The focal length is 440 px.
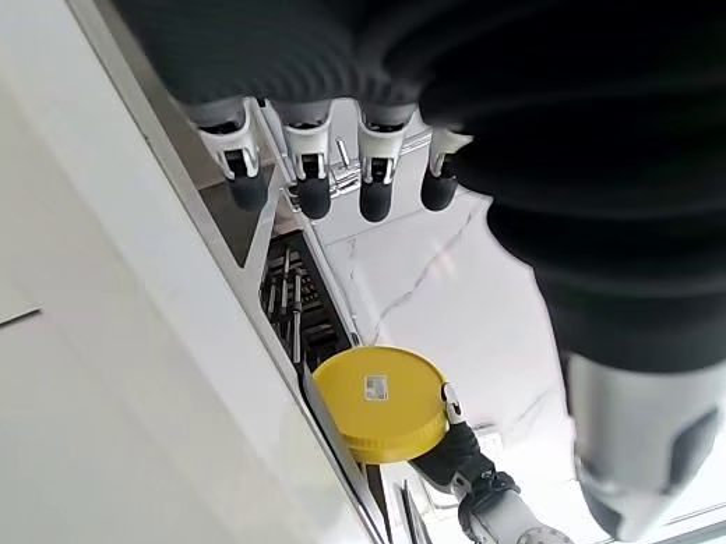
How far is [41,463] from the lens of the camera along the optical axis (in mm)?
283

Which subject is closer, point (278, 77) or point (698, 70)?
point (698, 70)

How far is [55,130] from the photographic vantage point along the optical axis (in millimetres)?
152

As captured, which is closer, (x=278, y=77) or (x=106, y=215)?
(x=278, y=77)

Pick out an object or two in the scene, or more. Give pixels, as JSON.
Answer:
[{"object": "plate", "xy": [377, 406]}]

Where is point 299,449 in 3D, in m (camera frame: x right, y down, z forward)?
(-0.036, 0.100, 0.244)

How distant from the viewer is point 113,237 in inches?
6.62

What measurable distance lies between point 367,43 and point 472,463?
473mm

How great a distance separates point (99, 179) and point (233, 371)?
0.10 meters

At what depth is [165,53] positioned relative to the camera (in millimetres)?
81

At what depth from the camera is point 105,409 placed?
9.88 inches

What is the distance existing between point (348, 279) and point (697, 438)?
0.76 meters

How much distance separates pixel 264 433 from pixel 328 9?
0.21m

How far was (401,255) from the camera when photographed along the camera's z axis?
2.654 ft

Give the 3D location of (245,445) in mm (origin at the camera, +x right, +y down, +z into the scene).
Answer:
(-60, 89, 224)

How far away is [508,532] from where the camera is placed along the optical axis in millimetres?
425

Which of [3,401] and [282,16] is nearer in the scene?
[282,16]

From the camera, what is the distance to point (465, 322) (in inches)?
34.84
